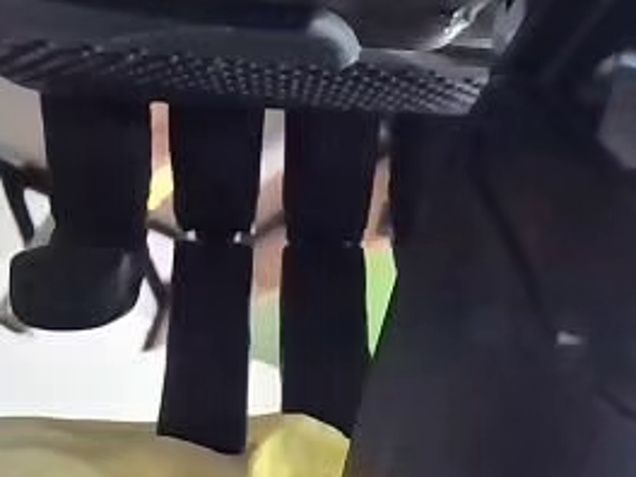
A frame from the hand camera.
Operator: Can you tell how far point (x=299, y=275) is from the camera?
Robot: 14.2 centimetres
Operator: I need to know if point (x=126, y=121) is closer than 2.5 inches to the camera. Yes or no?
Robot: no
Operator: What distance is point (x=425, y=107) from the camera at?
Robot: 9.5 centimetres
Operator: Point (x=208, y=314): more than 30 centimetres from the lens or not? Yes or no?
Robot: no
